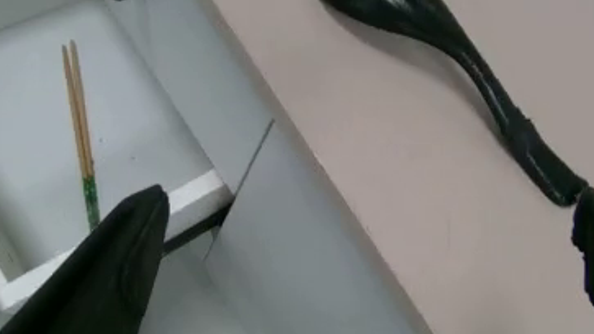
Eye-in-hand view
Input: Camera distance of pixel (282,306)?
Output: Estimated at 51.2 cm.
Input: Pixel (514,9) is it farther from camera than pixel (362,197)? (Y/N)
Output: Y.
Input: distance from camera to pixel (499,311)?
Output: 22.9 cm.
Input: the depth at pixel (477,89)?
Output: Maybe 26.1 cm.
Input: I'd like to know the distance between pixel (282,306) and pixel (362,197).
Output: approx 31.1 cm
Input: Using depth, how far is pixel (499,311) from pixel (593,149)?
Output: Roughly 10.6 cm.
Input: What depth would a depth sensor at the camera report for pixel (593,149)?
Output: 26.9 cm, roughly.
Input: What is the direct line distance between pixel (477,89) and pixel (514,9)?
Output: 5.8 cm or so.
